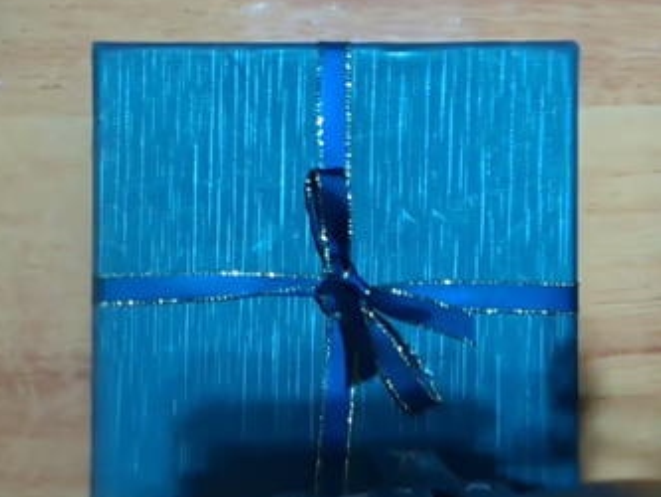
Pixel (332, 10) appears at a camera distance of 314 mm.
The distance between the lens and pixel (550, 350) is 282 mm.
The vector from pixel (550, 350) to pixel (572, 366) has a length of 8 mm.
